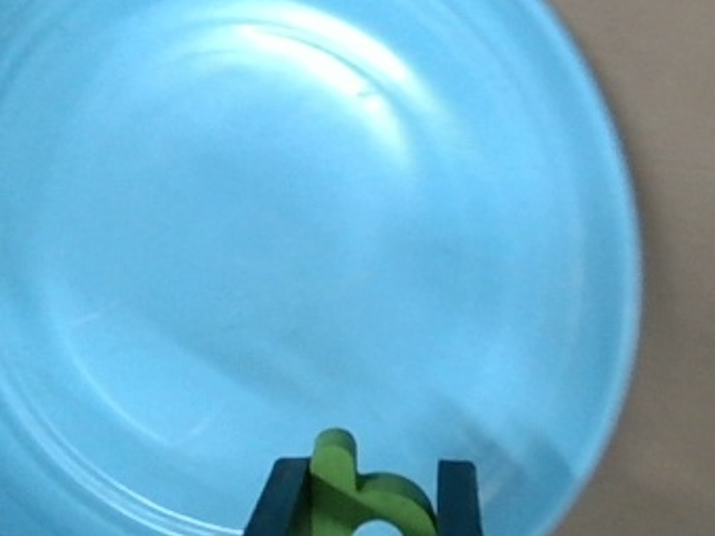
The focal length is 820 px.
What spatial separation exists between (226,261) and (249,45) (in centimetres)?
5.5

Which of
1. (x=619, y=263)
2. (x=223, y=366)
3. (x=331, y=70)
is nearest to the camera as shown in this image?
(x=619, y=263)

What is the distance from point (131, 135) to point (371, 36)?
2.69 inches

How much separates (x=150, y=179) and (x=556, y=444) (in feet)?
0.400

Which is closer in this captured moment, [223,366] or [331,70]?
[331,70]

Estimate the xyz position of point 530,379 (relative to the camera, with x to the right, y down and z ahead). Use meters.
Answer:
(0.042, 0.027, 0.197)

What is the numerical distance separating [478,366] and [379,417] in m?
0.030

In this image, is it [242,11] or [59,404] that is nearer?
[242,11]

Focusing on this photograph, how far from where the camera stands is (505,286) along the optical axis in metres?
0.198

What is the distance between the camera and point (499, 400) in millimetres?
202

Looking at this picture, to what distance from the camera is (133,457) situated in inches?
9.15

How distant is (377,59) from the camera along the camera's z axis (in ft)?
0.638

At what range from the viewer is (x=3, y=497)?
0.229m

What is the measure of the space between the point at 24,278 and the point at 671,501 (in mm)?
182

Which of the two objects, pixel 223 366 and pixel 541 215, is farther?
pixel 223 366

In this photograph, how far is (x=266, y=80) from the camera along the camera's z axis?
0.203 metres

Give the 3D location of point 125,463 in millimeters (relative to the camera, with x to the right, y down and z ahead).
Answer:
(-64, 54, 233)

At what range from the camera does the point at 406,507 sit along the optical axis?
15.2 cm

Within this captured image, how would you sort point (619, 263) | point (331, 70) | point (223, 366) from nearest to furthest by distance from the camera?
point (619, 263) < point (331, 70) < point (223, 366)

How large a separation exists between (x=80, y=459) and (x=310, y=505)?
0.101 m

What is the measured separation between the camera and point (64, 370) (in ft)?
0.764

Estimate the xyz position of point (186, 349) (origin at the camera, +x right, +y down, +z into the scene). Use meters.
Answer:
(-0.045, 0.022, 0.223)

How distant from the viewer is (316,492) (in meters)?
0.155
